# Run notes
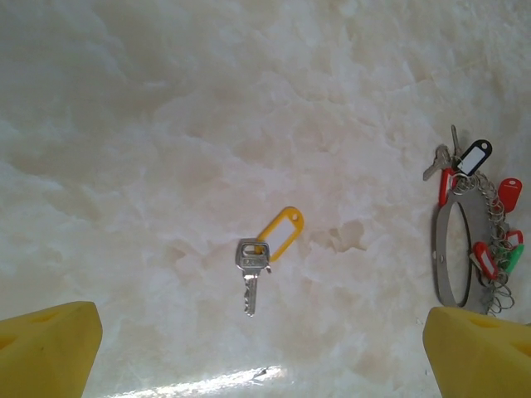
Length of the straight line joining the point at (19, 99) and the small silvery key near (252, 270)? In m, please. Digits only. 0.171
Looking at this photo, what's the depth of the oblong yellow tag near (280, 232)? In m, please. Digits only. 0.247
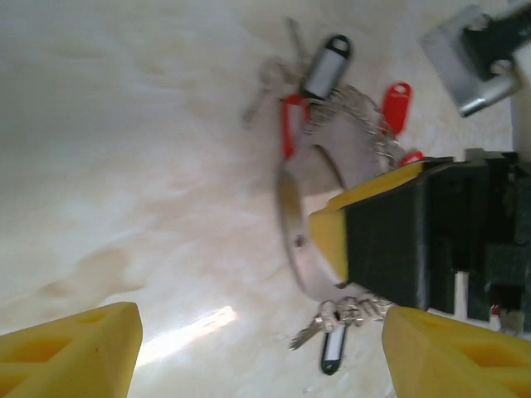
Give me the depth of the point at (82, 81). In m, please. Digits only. 0.147
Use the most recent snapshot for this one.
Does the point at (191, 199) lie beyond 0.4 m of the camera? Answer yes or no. no
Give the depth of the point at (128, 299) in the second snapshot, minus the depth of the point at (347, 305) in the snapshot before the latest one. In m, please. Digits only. -0.115
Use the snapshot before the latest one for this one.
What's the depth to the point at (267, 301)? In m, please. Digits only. 0.240
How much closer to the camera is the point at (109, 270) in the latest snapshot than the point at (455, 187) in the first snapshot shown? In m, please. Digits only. 0.198
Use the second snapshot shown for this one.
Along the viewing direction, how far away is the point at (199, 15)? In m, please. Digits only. 0.180
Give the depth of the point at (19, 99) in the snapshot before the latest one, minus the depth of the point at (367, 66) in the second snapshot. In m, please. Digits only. -0.100
